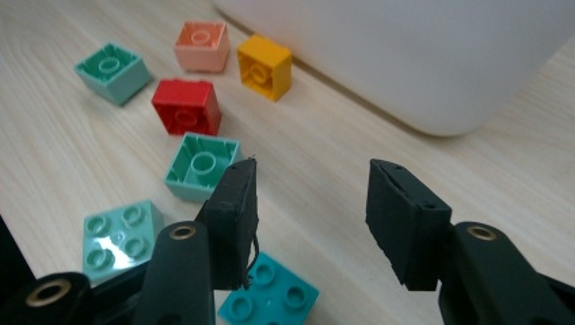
**How much farther than the pale green brick at pixel 121,237 is the red brick at pixel 187,106 from the camera? Give it in centimeters.**
Relative to the pale green brick at pixel 121,237, the red brick at pixel 187,106 is further back by 2.9cm.

**Find the distance between the yellow brick at pixel 263,65 and the camera. Give it in centimeters.**
The yellow brick at pixel 263,65 has a depth from the camera of 18.9cm.

**What is the distance between the camera and the teal brick at pixel 271,301? Give it in centimeters.**
The teal brick at pixel 271,301 is at a depth of 12.4cm.

**I need to know: is the pink brick at pixel 201,45 over 50cm from the camera?**
no

